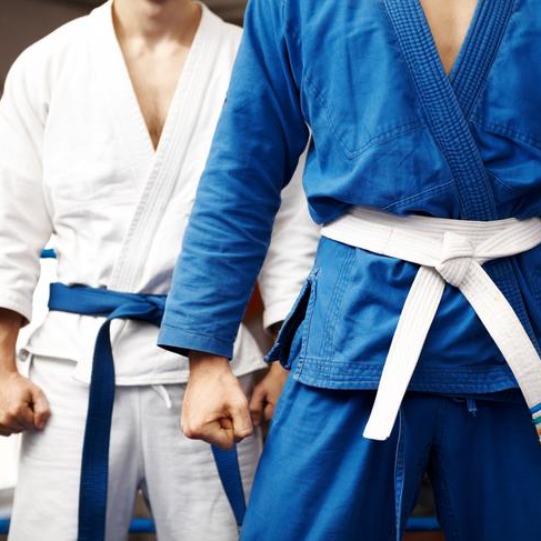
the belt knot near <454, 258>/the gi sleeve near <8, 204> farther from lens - The gi sleeve.
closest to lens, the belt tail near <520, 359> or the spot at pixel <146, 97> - The belt tail near <520, 359>.
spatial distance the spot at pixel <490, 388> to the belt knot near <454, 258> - 0.18 m.
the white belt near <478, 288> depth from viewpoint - 2.09 m.
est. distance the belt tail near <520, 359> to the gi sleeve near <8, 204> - 1.06 m.
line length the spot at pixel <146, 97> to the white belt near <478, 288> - 0.89 m.
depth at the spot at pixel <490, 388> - 2.09 m.
